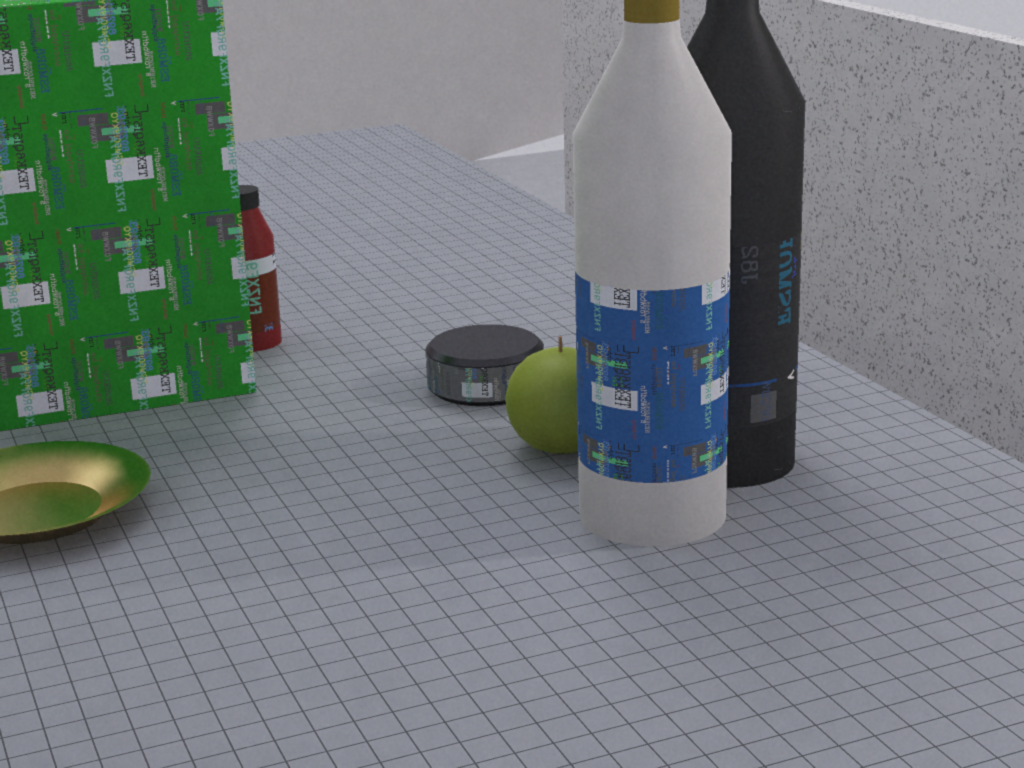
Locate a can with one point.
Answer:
(477, 362)

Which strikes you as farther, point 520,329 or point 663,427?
point 520,329

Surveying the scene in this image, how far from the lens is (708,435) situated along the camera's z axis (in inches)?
38.97

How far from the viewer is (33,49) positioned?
3.697ft

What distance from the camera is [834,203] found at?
1663 mm

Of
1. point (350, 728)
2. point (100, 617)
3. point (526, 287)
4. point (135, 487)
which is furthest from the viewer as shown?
point (526, 287)

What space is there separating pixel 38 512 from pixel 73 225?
0.710ft

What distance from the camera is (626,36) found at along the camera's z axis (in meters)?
0.936

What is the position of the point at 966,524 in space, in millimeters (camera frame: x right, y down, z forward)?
(267, 82, 1017)

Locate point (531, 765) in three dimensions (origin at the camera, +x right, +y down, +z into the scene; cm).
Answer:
(0.9, 17.5, 79.3)

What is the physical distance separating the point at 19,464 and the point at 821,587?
517 millimetres

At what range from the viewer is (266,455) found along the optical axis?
3.763 ft

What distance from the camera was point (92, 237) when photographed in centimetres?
118.0

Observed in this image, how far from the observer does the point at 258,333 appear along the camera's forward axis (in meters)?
1.339

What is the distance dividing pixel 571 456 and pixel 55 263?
37.5cm

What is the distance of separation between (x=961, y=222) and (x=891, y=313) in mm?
145

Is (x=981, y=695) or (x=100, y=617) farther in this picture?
(x=100, y=617)

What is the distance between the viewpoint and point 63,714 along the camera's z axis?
33.36 inches
